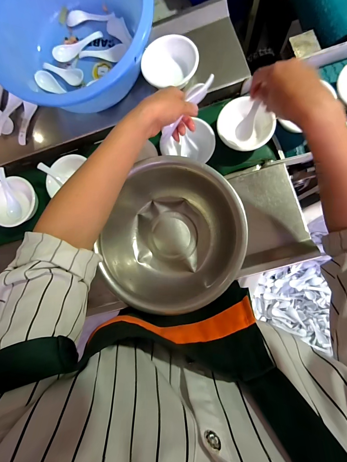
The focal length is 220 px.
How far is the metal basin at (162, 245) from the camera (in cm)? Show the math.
Edges: (171, 156), (171, 314)
Actual span: about 28.4 cm
Span in the image = 314 - 156 = 158 px
Distance = focal length * actual span / span in the image = 220 * 28.4 / 158 = 39.5 cm
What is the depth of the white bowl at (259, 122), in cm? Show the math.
Edges: (216, 123), (276, 123)
Actual span: about 12.7 cm
Span in the image = 276 - 216 = 60 px
Distance = focal length * actual span / span in the image = 220 * 12.7 / 60 = 46.6 cm
